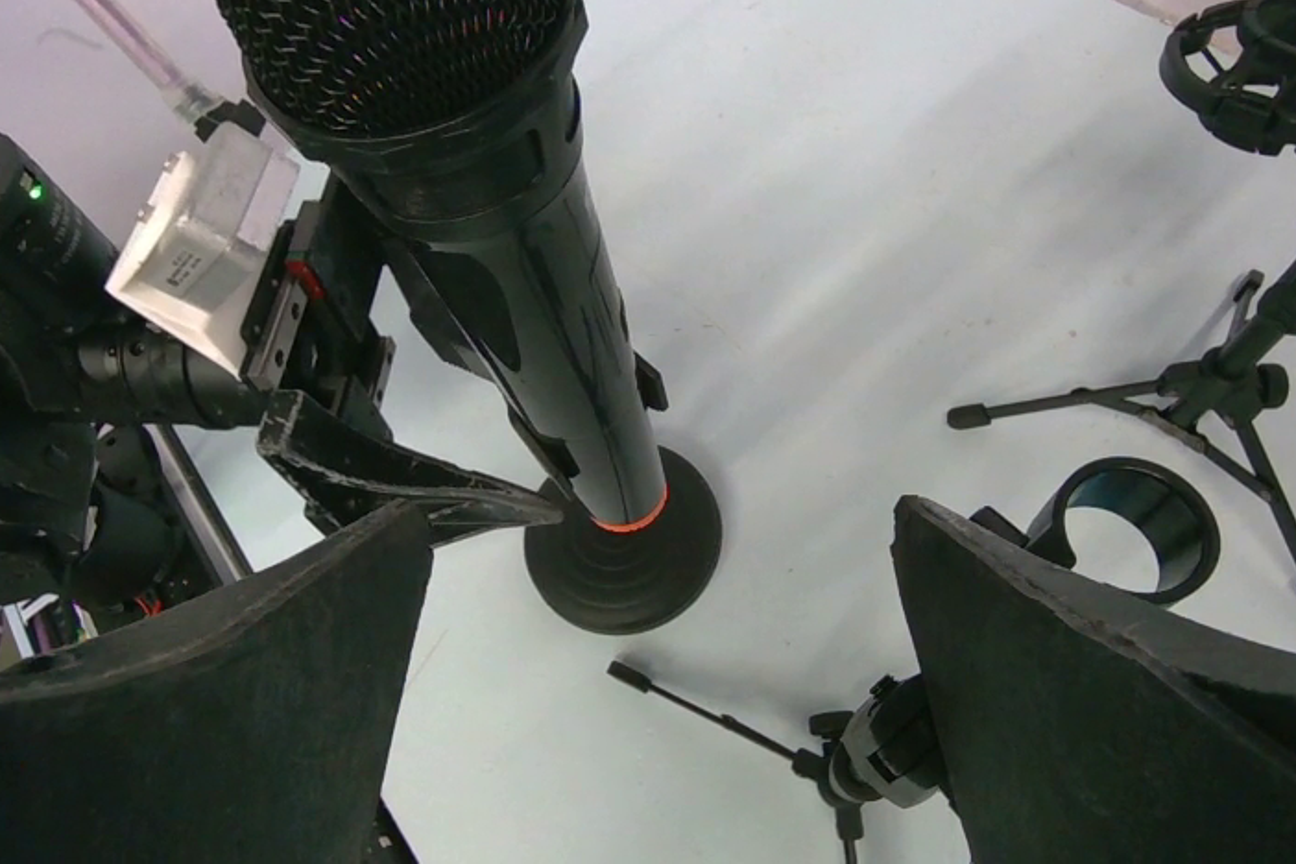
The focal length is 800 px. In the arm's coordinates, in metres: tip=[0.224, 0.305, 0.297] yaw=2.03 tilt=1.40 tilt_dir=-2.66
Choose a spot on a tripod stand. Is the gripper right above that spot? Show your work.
Tripod stand: pixel (1228, 384)
Where the gripper would land: (754, 728)
Error right in the picture ≈ 0.231 m
Error up in the picture ≈ 0.135 m
Picture right, in the arm's axes = (cos(yaw), sin(yaw)) = (cos(2.03), sin(2.03)) = (-0.443, 0.896)
Picture up, in the arm's axes = (-sin(yaw), cos(yaw)) = (-0.896, -0.443)
Move = error right × picture right + error up × picture up = 0.231 × (-0.443, 0.896) + 0.135 × (-0.896, -0.443) = (-0.223, 0.147) m
New position = tip + move = (0.224, 0.305) + (-0.223, 0.147) = (0.001, 0.452) m
Distance to move = √((-0.223)² + 0.147²) = 0.267 m
Lined up (within 0.02 m)? 0.267 ≥ 0.02, so no
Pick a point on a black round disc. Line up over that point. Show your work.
Black round disc: pixel (619, 582)
Where the gripper would land: (754, 728)
Error right in the picture ≈ -0.067 m
Error up in the picture ≈ 0.076 m
Picture right, in the arm's axes = (cos(yaw), sin(yaw)) = (cos(2.03), sin(2.03)) = (-0.443, 0.896)
Picture up, in the arm's axes = (-sin(yaw), cos(yaw)) = (-0.896, -0.443)
Move = error right × picture right + error up × picture up = -0.067 × (-0.443, 0.896) + 0.076 × (-0.896, -0.443) = (-0.038, -0.094) m
New position = tip + move = (0.224, 0.305) + (-0.038, -0.094) = (0.186, 0.211) m
Distance to move = √((-0.038)² + (-0.094)²) = 0.101 m
Lined up before the move (within 0.02 m)? 0.101 ≥ 0.02, so no
